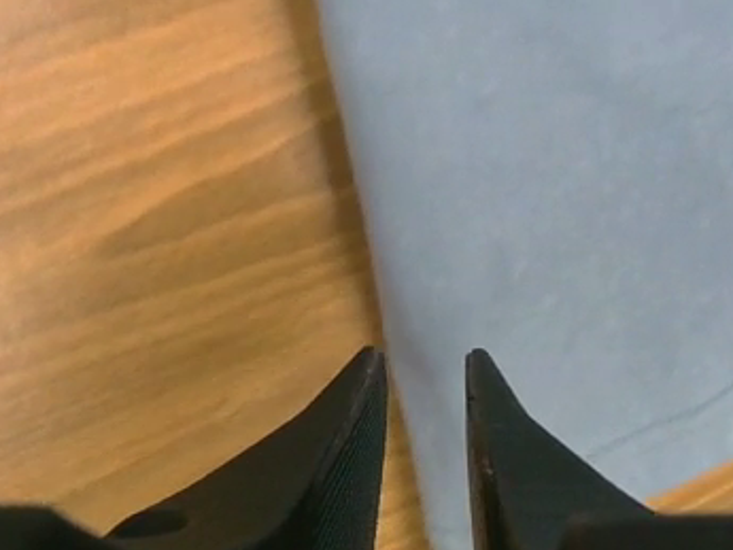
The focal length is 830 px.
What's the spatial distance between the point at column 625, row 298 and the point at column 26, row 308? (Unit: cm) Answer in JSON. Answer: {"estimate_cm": 13.4}
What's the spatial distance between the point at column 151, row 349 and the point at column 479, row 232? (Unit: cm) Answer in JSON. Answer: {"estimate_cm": 7.4}
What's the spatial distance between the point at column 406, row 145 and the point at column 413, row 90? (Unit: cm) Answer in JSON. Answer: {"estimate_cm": 1.2}
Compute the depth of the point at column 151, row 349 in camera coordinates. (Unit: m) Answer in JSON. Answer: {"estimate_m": 0.178}
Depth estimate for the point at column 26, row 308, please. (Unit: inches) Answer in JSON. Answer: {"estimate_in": 6.7}
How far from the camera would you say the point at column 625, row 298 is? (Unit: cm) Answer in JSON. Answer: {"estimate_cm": 20.1}
